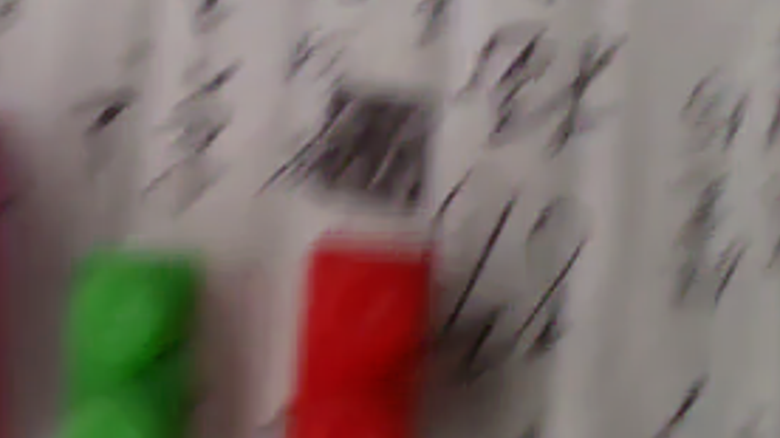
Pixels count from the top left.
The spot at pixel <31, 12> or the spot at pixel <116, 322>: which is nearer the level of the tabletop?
the spot at pixel <31, 12>
